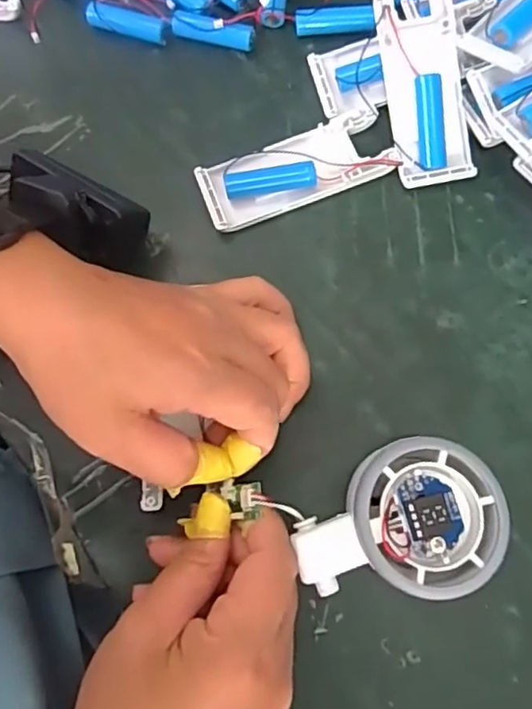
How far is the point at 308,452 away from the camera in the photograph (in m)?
0.309

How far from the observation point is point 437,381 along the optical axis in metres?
0.311

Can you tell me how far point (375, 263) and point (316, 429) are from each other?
9.1 centimetres

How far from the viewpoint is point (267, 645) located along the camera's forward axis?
0.246m

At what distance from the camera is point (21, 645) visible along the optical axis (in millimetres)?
289

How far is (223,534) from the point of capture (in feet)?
0.906

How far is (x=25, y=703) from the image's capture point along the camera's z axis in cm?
27.1

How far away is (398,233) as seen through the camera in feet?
1.065

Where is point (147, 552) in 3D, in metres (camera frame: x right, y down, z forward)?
(-0.054, 0.086, 0.300)

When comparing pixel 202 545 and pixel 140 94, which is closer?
pixel 202 545

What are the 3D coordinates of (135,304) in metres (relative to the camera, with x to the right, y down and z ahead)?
(-0.053, -0.023, 0.251)

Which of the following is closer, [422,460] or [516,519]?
[422,460]

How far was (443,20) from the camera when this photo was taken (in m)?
0.304

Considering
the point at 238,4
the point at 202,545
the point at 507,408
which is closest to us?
the point at 202,545

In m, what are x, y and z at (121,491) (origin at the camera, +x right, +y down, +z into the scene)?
(-0.069, 0.062, 0.312)

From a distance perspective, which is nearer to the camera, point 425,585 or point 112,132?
point 425,585

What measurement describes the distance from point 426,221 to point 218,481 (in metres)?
0.172

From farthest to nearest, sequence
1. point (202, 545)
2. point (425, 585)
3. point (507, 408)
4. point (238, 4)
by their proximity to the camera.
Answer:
point (238, 4), point (507, 408), point (202, 545), point (425, 585)

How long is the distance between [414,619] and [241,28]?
1.042 ft

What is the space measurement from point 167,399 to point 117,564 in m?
0.101

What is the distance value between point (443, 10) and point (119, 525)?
304 mm

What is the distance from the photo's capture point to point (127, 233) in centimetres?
29.8

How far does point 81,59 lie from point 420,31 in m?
0.202
